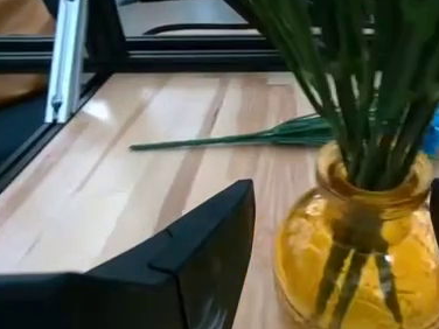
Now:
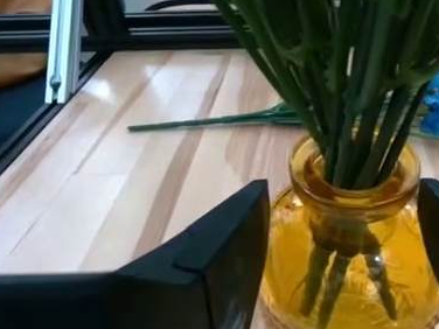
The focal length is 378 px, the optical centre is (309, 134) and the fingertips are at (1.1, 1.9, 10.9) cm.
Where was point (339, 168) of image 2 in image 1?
[362, 170]
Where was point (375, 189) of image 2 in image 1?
[393, 191]
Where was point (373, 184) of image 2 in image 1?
[391, 186]
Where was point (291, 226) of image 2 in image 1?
[311, 230]
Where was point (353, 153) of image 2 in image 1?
[375, 157]
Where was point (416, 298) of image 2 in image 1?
[421, 302]
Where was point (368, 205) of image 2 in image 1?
[386, 205]
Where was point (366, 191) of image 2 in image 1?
[384, 193]
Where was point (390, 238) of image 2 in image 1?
[405, 238]
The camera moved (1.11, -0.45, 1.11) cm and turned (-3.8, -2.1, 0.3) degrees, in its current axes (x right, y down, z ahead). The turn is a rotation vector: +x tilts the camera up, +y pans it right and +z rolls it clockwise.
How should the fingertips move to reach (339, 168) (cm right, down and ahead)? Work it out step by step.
In image 1: (362, 170)
Lens distortion: small
Without the rotation = (362, 170) rotated by (3.8, 2.1, -0.3) degrees = (376, 145)
Shift in x = 376 - 339 = 37 px
Pixels from centre = 376 - 309 = 67 px
Depth = (focal length × move right - pixels from centre × move ahead) / shift = (378 × 1.11 - 67 × 1.11) / 37 = (419.58 - 74.37) / 37 = 345.21 / 37 = 9.3 cm
Right of the camera = (x - centre x) × depth / focal length = (339 - 309) × 9.3 / 378 = 0.7 cm
Down from the camera = (y - centre y) × depth / focal length = (168 - 134) × 9.3 / 378 = 0.8 cm
Offset = (right, down, depth) - fingertips = (0.7, 0.8, 9.3) - (1.1, 1.9, 10.9) = (-0.4, -1.1, -1.6) cm
Between the fingers? maybe
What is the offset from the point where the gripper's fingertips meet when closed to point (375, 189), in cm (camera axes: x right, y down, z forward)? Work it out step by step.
In image 1: (393, 191)
Lens distortion: small
Without the rotation = (393, 191) rotated by (3.8, 2.1, -0.3) degrees = (407, 165)
Shift in x = 407 - 375 = 32 px
Pixels from centre = 407 - 309 = 98 px
Depth = (focal length × move right - pixels from centre × move ahead) / shift = (378 × 1.11 - 98 × 1.11) / 32 = (419.58 - 108.78) / 32 = 310.8 / 32 = 9.7 cm
Right of the camera = (x - centre x) × depth / focal length = (375 - 309) × 9.7 / 378 = 1.7 cm
Down from the camera = (y - centre y) × depth / focal length = (189 - 134) × 9.7 / 378 = 1.4 cm
Offset = (right, down, depth) - fingertips = (1.7, 1.4, 9.7) - (1.1, 1.9, 10.9) = (0.6, -0.5, -1.2) cm
Between the fingers? yes
